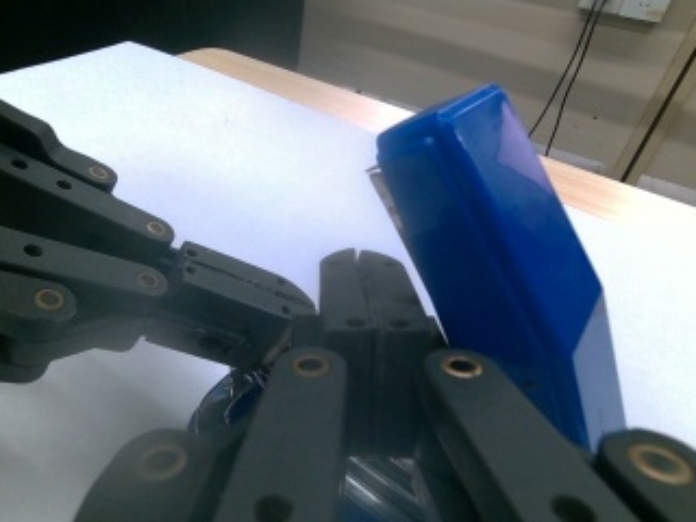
Which has the lower depth value, the glossy blue plastic stapler at column 496, row 262 or the spot at column 166, row 316?

The glossy blue plastic stapler at column 496, row 262

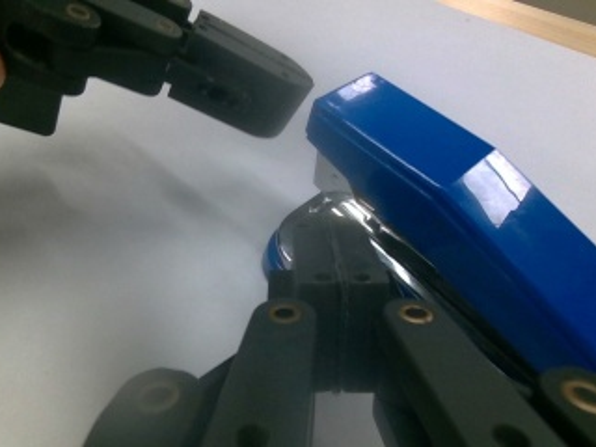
Which has the lower depth value, the stapler at column 490, row 252 or the spot at column 49, row 116?

The stapler at column 490, row 252

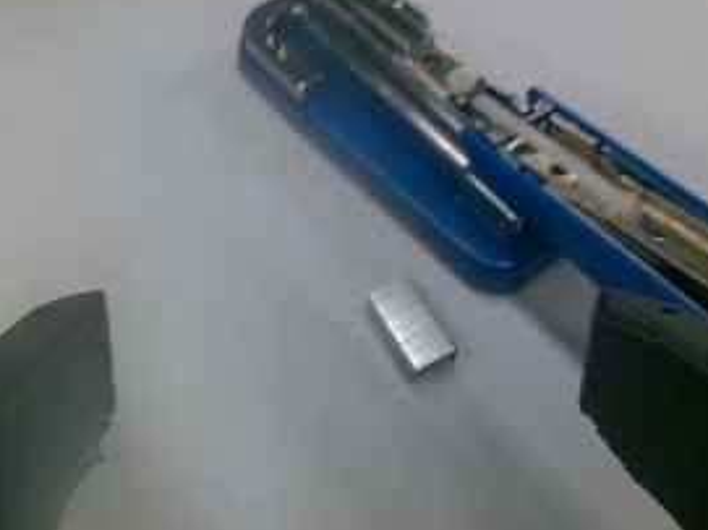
Which has the lower depth value, the blue stapler at column 424, row 163 or the spot at column 455, row 43?

The blue stapler at column 424, row 163

